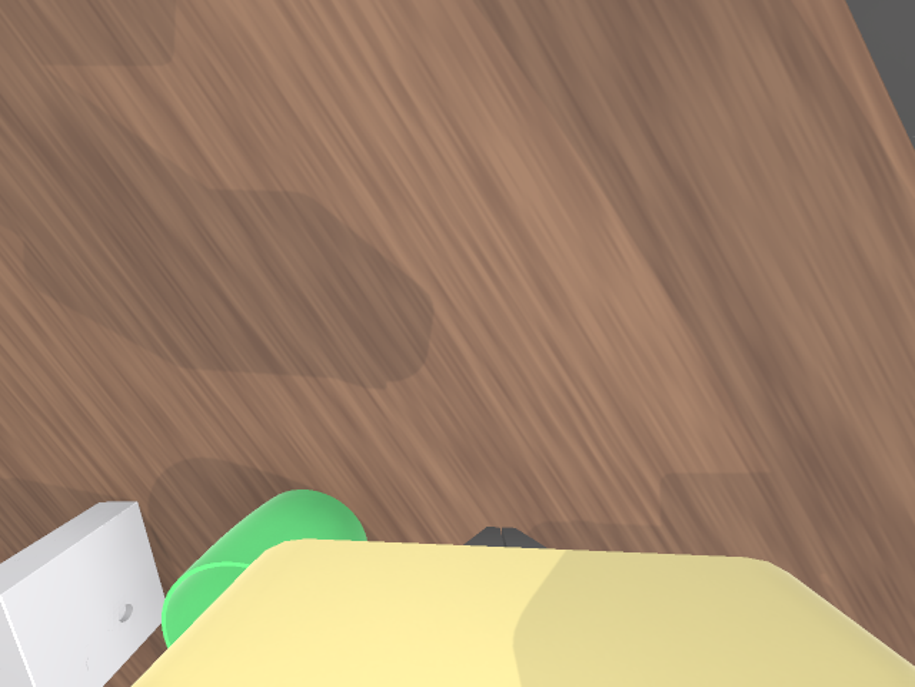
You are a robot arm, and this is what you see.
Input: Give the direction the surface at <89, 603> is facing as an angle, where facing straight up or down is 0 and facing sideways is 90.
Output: 90 deg
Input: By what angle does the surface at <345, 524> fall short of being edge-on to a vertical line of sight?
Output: 9 deg
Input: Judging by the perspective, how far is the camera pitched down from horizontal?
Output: 76 deg
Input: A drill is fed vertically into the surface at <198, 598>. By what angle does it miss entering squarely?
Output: 88 deg
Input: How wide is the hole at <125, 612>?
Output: 1 cm
